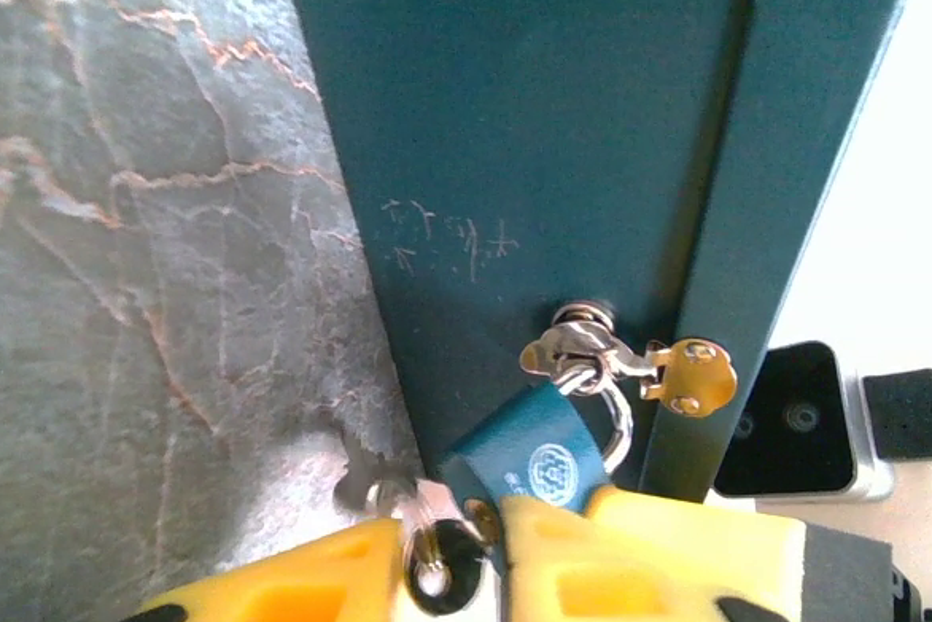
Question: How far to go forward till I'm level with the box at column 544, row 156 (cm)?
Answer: 1.7 centimetres

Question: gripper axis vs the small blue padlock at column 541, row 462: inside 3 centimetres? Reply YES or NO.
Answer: YES

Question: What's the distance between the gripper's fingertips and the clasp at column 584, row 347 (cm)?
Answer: 3.7 centimetres

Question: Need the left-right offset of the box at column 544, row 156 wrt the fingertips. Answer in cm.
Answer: right 1.3 centimetres

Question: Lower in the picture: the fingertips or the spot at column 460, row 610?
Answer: the spot at column 460, row 610

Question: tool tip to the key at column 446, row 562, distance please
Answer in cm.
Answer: 0.6 centimetres

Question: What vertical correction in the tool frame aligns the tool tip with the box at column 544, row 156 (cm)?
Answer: up 5.2 centimetres

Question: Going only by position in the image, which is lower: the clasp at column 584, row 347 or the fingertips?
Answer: the fingertips

